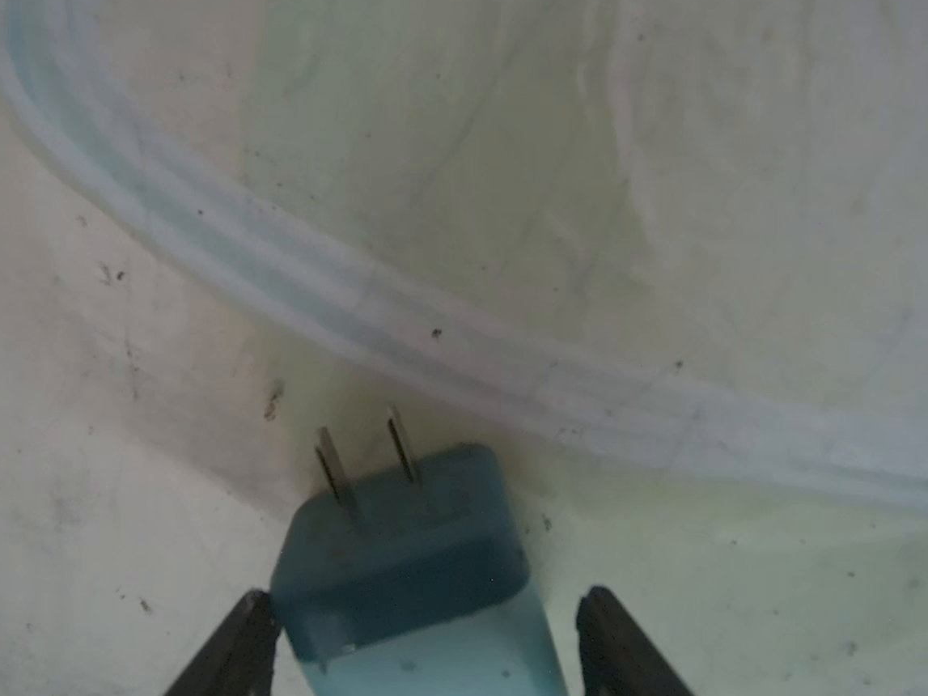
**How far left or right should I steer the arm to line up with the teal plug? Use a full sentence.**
Taken left-right from the claw, the teal plug is located 0.3 cm to the left.

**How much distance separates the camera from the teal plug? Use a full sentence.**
Relative to the camera, the teal plug sits at a depth of 8.3 cm.

